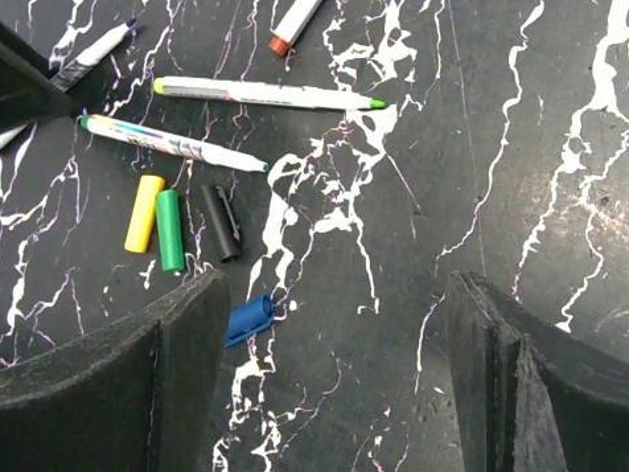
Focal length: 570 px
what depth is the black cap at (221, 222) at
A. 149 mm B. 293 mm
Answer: B
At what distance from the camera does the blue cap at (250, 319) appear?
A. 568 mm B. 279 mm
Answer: B
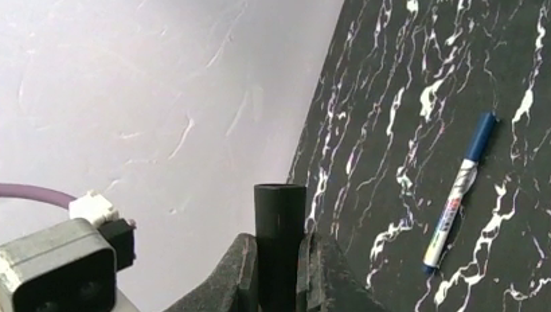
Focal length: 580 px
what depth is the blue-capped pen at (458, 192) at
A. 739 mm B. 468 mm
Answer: B
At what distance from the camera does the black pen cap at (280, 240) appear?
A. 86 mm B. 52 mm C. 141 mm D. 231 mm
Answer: C
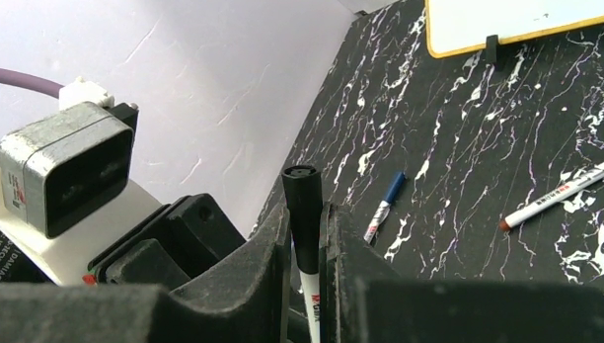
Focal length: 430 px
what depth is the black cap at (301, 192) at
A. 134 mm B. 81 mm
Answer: A
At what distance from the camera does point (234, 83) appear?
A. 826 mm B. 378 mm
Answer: A
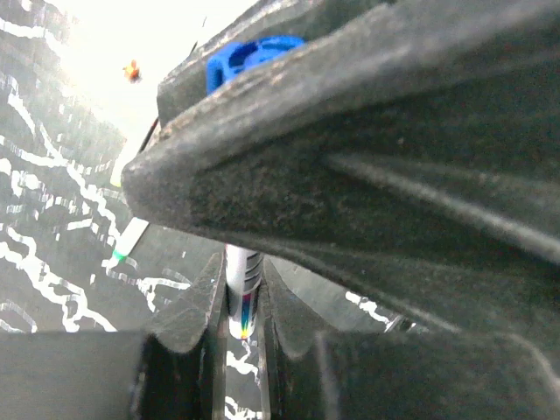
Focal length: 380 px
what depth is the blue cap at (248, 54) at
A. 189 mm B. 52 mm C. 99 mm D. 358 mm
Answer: B
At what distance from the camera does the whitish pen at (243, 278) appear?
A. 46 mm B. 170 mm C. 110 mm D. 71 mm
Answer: C
